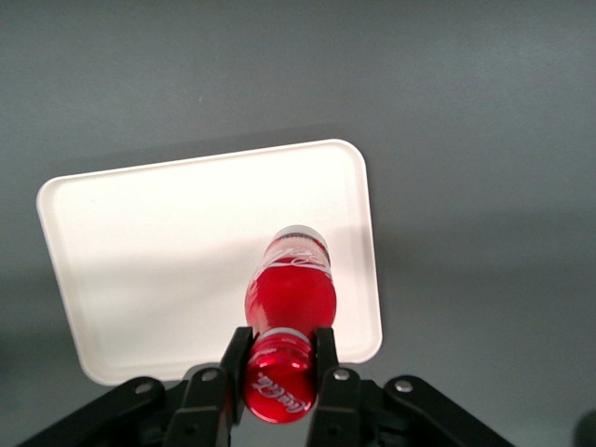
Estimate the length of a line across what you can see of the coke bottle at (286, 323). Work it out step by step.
Real span ~ 4.0 cm
Opposite edges: (247, 323), (330, 324)
Span in the image = sqrt((330 - 247)**2 + (324 - 323)**2) = 83 px
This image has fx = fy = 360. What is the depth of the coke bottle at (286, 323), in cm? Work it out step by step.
Distance from the camera = focal length * real span / span in the image = 360 * 4.0 / 83 = 17.3 cm
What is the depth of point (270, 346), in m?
0.129
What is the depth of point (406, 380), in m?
0.103
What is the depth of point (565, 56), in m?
0.375
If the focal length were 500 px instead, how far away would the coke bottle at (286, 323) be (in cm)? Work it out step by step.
Distance from the camera = focal length * real span / span in the image = 500 * 4.0 / 83 = 24.1 cm
